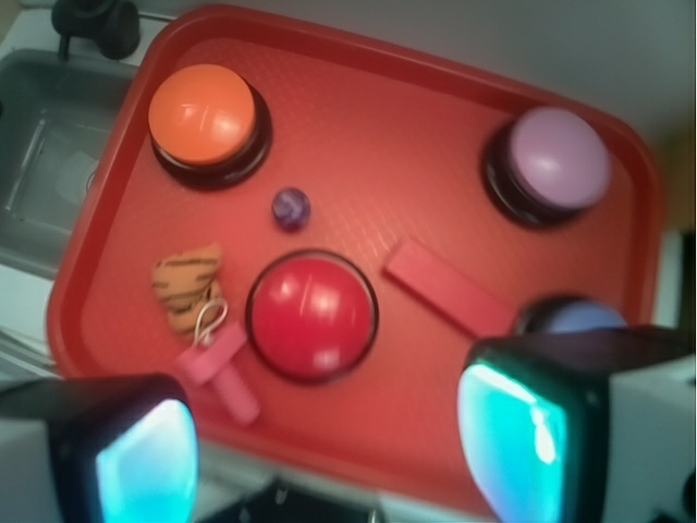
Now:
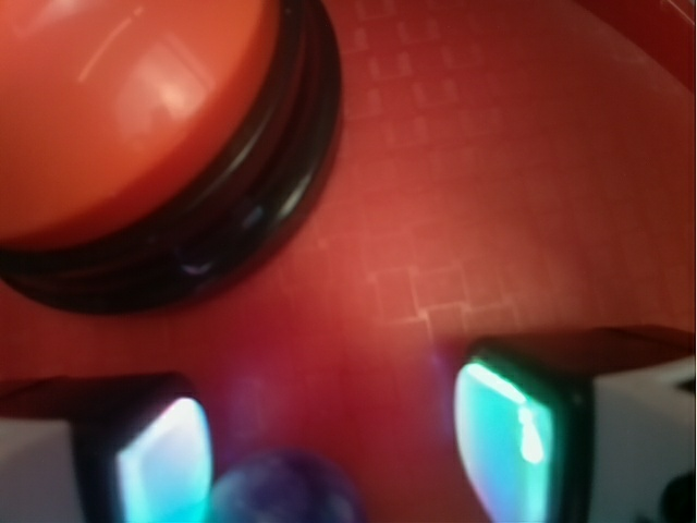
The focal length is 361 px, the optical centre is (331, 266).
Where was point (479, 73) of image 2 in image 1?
[305, 98]
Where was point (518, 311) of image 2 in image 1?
[332, 155]
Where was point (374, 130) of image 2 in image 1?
[282, 122]
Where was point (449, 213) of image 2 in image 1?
[308, 137]
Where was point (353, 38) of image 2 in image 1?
[267, 97]
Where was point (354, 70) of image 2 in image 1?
[270, 106]
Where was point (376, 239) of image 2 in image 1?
[292, 149]
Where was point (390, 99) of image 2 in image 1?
[283, 112]
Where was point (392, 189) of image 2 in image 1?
[292, 135]
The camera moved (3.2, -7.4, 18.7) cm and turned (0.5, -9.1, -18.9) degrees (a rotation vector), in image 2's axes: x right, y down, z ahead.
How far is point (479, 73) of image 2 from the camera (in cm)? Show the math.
In image 1: (305, 98)
Lens distortion: too large to triangulate
Depth by eye ≈ 7.3 cm
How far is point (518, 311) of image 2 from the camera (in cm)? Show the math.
In image 1: (332, 155)
Lens distortion: small
Corrected for the turn = (332, 155) rotated by (-0.5, 9.1, 18.9) degrees = (425, 172)
Disparity in y = 172 - 311 = -139 px
Pixels from centre = 172 - 266 = -94 px
Depth = (focal length * move down - pixels from centre * move ahead) / disparity = (361 * (-7.4) - (-94) * 18.7) / (-139) = (-2671.4 - (-1757.8)) / (-139) = -913.6 / (-139) = 6.6 cm
